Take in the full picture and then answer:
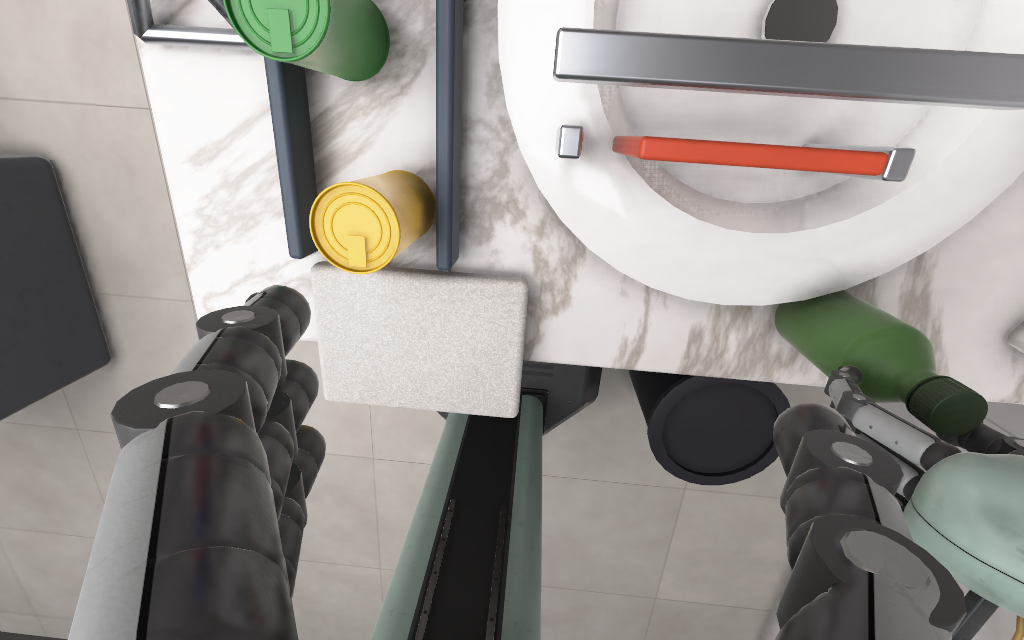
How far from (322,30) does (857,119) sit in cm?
40.1

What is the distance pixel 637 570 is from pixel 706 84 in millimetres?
1892

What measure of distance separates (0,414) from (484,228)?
1.563 m

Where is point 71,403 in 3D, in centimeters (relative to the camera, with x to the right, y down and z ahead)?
(-156.8, 29.7, 161.1)

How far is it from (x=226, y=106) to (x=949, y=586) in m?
0.538

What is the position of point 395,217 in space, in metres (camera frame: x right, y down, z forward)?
(-0.084, -0.074, 0.326)

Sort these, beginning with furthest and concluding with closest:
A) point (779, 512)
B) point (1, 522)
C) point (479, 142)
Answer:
point (1, 522) > point (779, 512) > point (479, 142)

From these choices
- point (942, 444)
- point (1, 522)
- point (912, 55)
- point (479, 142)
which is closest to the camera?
point (912, 55)

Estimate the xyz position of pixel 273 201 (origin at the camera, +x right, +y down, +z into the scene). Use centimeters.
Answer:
(-23.7, -11.8, 44.9)

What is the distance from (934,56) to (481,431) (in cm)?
91.1

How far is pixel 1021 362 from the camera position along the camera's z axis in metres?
0.459

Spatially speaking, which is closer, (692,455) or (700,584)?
(692,455)

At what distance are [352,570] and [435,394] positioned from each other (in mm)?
1733

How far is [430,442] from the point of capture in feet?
5.144

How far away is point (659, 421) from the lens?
3.411ft

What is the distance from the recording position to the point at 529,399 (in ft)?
3.720

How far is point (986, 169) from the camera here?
33.9 centimetres

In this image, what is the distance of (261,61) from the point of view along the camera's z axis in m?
0.403

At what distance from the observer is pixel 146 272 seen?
1.397 metres

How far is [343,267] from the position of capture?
0.345 metres

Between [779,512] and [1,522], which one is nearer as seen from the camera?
[779,512]

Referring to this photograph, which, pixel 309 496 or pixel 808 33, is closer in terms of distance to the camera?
pixel 808 33

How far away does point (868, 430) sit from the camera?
276mm
